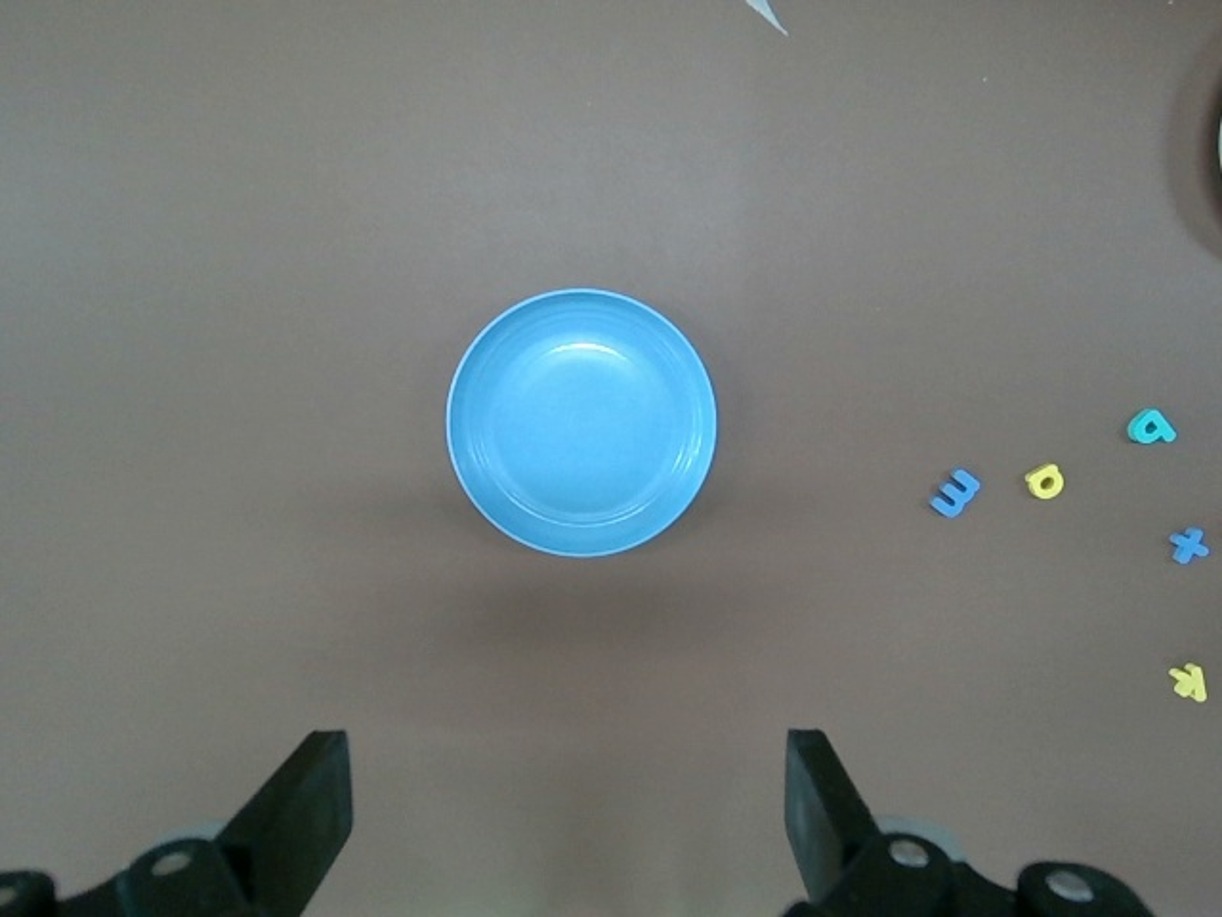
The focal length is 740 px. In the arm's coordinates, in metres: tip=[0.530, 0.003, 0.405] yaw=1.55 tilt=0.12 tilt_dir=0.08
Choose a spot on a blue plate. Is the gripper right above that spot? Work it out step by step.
Blue plate: at (583, 409)
Where the gripper would land: (596, 436)
Offset right in the picture: about -0.008 m
Offset up in the picture: about 0.021 m
Picture right, in the arm's axes = (cos(yaw), sin(yaw)) = (cos(1.55), sin(1.55)) = (0.021, 1.000)
Picture up, in the arm's axes = (-sin(yaw), cos(yaw)) = (-1.000, 0.021)
Move = offset right * picture right + offset up * picture up = -0.008 * (0.021, 1.000) + 0.021 * (-1.000, 0.021) = (-0.021, -0.008) m
Goal = tip + move = (0.530, 0.003) + (-0.021, -0.008) = (0.509, -0.005) m
Length of the move = sqrt((-0.021)^2 + (-0.008)^2) = 0.022 m
Lined up (within 0.02 m)? 0.022 >= 0.02, so no
